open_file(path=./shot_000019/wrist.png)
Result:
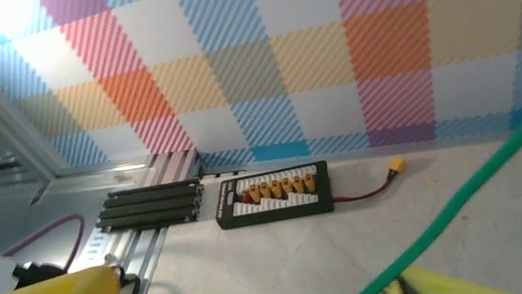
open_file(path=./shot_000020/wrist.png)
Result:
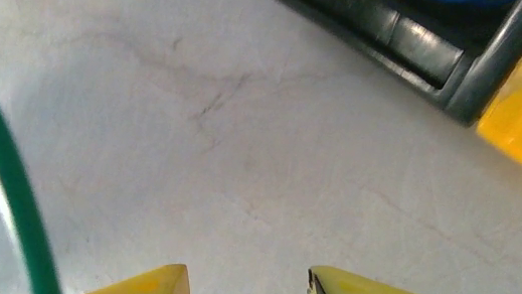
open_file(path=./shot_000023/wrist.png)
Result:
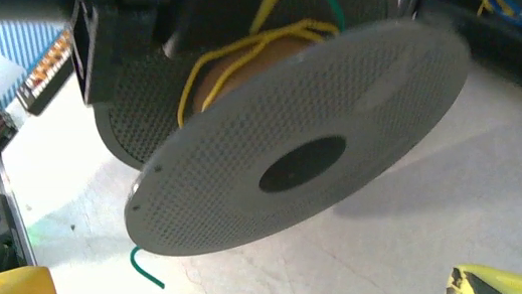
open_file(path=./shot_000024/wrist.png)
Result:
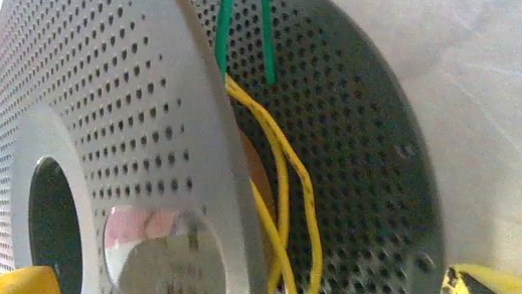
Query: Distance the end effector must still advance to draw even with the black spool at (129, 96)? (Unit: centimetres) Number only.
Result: 0.9
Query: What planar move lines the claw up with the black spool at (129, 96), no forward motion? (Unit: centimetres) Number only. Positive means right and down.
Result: [-2.5, -4.4]
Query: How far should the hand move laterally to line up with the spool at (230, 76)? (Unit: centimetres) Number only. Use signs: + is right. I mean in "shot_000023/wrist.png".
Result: -0.9
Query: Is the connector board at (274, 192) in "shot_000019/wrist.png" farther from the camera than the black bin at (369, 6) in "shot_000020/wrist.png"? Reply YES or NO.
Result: YES
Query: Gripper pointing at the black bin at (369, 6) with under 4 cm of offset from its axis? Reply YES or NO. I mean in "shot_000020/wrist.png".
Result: NO
